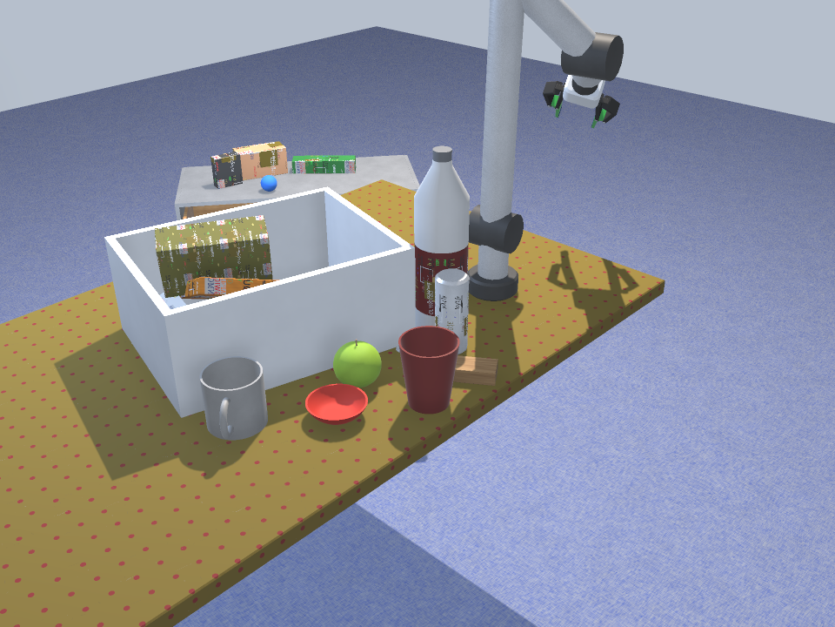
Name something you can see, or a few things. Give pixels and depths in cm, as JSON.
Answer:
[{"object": "can", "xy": [452, 303], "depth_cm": 139.1}, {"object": "bottle", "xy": [438, 230], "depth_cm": 139.5}]

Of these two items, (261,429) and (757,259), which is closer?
(261,429)

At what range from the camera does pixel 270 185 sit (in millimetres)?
2335

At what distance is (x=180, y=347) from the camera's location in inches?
49.21

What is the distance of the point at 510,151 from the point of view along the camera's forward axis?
1487 mm

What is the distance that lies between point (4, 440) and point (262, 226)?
19.03 inches

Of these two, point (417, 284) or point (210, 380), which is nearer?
point (210, 380)

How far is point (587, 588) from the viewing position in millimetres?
2122

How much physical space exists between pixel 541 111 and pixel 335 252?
13.076 ft

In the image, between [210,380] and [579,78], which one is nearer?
[210,380]

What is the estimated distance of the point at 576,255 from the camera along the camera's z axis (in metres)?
1.76

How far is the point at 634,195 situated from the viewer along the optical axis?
421.7 centimetres

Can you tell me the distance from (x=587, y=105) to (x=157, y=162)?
347.4 cm

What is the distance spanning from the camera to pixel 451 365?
4.168 feet

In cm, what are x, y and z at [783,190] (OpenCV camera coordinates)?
(174.0, -58.6, 426.6)

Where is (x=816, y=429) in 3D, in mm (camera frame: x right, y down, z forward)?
(1179, 343, 2650)

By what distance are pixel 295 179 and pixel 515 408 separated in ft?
3.15

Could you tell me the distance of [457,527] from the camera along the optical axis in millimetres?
2301
